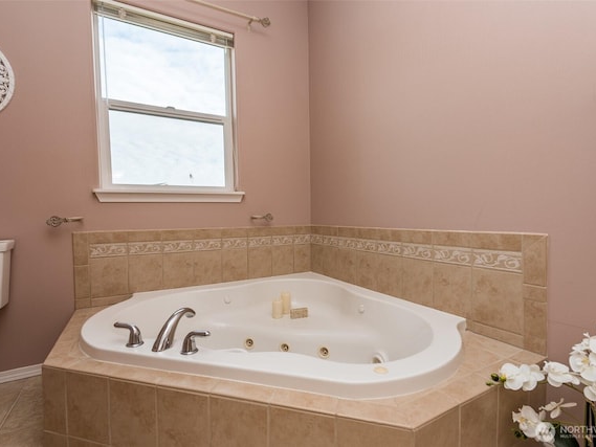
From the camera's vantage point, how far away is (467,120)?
1332mm

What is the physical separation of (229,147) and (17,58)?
3.93 ft

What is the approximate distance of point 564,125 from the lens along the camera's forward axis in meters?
1.04

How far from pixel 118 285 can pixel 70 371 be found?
86 cm

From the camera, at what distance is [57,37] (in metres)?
1.61

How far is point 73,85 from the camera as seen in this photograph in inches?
65.2

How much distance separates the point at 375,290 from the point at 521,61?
4.30 feet

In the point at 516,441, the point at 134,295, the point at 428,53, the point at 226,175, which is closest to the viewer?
the point at 516,441

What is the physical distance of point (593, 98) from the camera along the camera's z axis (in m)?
0.97

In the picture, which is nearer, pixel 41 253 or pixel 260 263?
pixel 41 253

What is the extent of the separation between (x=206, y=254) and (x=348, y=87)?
1.50m

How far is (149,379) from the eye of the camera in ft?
3.09

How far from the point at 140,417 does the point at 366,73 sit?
202cm

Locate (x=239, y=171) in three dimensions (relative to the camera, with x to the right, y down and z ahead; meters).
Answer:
(-0.43, -0.38, 2.12)

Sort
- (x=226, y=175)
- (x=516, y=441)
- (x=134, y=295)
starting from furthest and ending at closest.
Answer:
(x=226, y=175)
(x=134, y=295)
(x=516, y=441)

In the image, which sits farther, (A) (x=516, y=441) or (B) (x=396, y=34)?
(B) (x=396, y=34)

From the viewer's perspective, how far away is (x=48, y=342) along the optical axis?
5.49 ft

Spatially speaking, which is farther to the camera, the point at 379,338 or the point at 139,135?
the point at 139,135

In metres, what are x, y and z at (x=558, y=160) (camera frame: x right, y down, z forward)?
(0.94, -0.23, 1.06)

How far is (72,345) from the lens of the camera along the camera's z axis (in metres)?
1.17

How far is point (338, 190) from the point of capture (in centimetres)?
211

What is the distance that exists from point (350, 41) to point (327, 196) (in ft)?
3.44

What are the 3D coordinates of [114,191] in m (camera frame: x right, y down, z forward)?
(-1.10, -0.20, 1.75)
